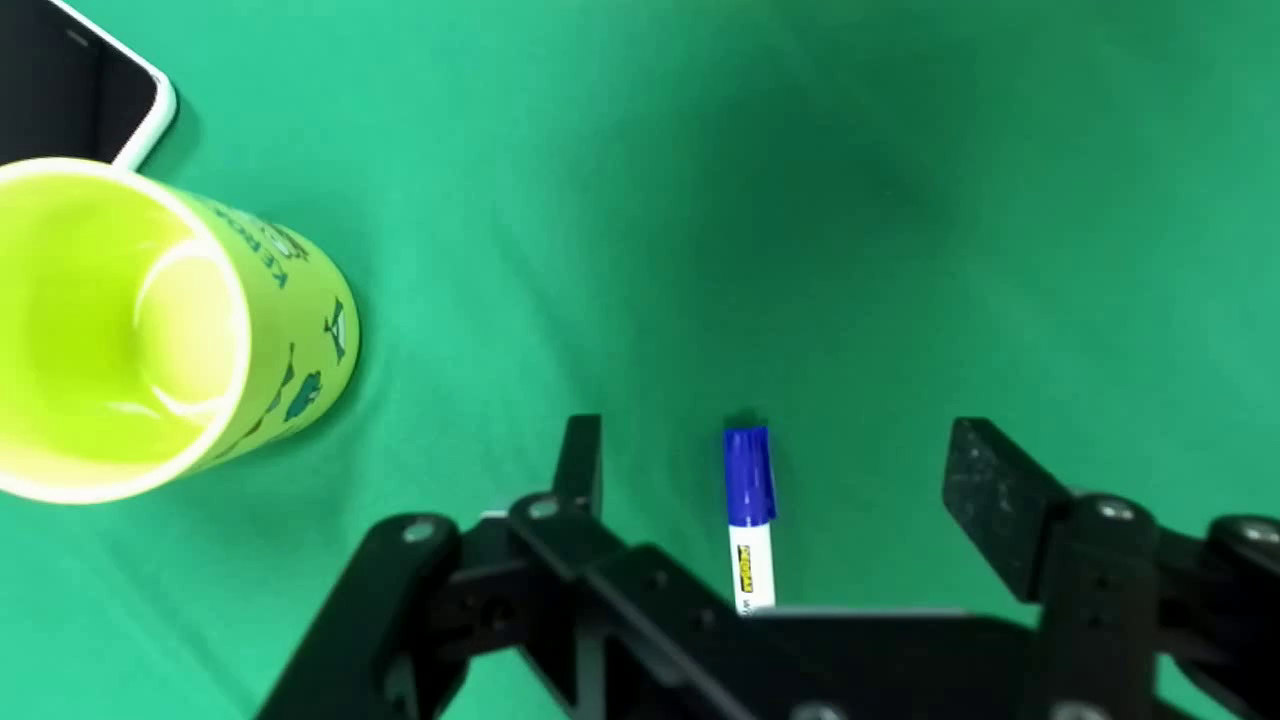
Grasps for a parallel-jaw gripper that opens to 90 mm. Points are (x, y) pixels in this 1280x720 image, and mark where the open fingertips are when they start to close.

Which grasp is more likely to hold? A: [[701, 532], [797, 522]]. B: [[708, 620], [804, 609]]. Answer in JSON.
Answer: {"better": "A", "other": "slips"}

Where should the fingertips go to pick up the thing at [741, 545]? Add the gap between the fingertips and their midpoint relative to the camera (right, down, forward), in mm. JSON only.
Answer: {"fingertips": [[698, 517], [804, 507]], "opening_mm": 42, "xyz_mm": [42, 58, 283]}

